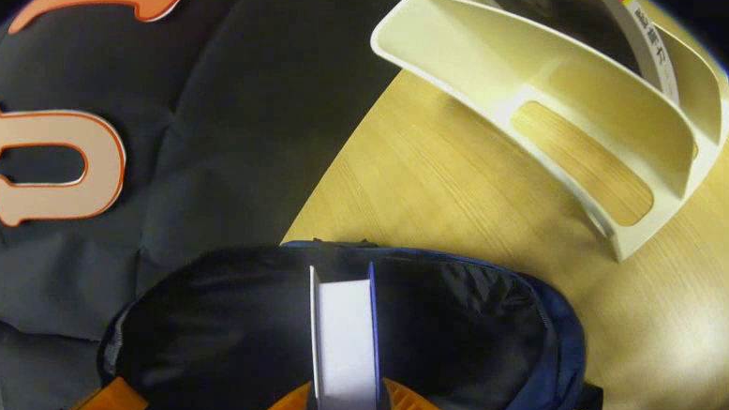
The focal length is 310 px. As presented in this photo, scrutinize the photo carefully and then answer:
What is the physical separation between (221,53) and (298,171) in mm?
297

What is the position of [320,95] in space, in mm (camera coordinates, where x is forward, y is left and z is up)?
(472, 67, 211)

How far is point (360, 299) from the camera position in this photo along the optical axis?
14.2cm

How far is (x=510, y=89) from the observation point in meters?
0.292

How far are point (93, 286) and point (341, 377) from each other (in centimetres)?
66.1

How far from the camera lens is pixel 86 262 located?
0.417 m

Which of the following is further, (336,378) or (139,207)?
(139,207)

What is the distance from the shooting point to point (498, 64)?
26.7cm

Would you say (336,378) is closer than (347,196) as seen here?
Yes

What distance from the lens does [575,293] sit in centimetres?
22.0

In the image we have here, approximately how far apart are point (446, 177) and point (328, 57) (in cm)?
27.4

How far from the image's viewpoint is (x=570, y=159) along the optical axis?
0.247m

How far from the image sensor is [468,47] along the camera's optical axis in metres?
0.247

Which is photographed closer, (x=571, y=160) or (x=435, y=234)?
(x=571, y=160)

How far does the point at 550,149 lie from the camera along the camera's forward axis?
0.868 feet

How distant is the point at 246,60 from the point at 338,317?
15.94 inches

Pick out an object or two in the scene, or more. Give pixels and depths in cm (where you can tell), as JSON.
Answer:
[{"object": "open schoolbag", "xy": [540, 354]}, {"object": "book", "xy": [345, 382], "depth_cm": 11.7}]

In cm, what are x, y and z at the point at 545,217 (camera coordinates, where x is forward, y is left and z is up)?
(26.6, -18.4, -0.5)
